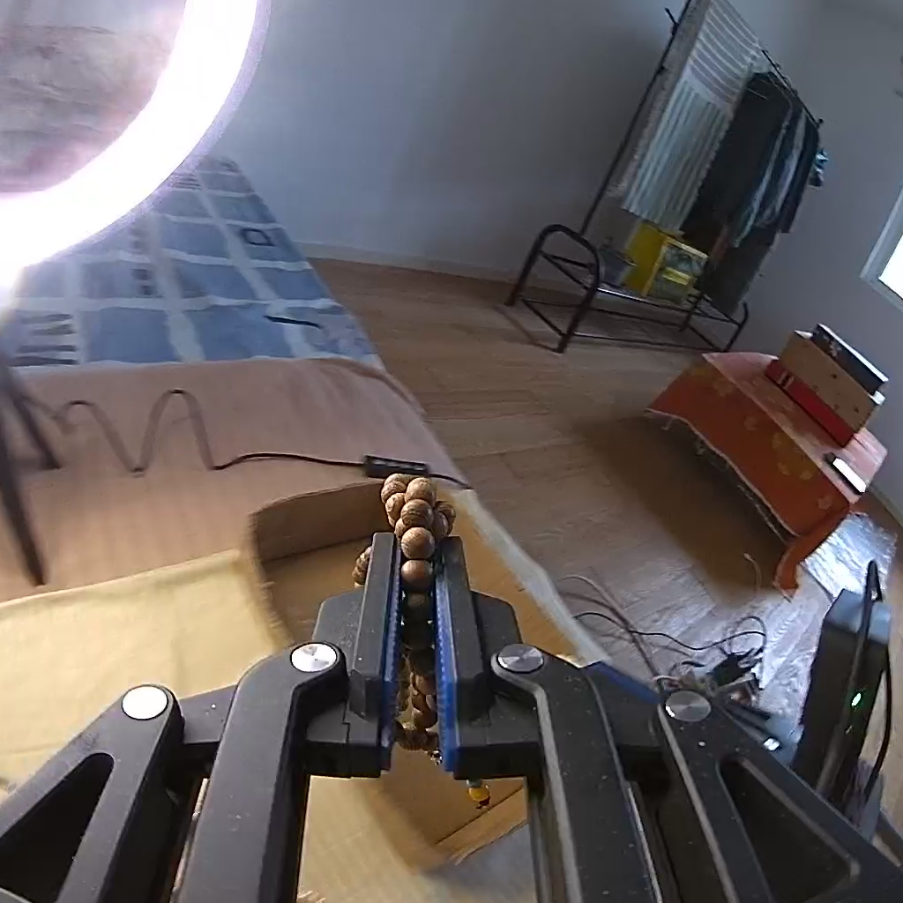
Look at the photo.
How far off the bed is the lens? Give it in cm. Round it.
33 cm
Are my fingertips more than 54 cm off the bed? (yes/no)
no
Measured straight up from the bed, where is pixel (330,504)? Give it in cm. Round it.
6 cm
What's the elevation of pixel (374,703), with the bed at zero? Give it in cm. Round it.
26 cm
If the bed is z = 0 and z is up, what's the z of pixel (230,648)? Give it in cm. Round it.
0 cm
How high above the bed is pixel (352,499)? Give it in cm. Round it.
6 cm
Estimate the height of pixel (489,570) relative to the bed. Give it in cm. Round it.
4 cm
